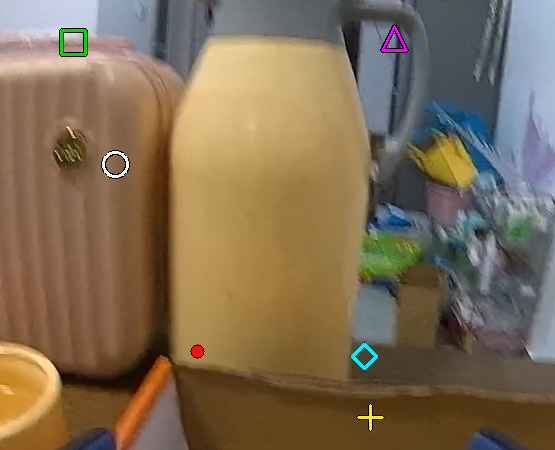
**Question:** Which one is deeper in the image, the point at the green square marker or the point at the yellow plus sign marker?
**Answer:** The point at the green square marker.

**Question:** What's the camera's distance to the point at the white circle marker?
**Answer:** About 33.3 cm.

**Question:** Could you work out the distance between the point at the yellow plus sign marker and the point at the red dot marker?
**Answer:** About 13.3 cm.

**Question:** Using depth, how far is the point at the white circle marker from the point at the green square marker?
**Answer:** About 13.2 cm.

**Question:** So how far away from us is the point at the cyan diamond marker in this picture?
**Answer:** About 45.1 cm.

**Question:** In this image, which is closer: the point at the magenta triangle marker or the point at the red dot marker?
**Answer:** The point at the red dot marker.

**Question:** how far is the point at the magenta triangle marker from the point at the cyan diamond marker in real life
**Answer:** About 398.3 cm.

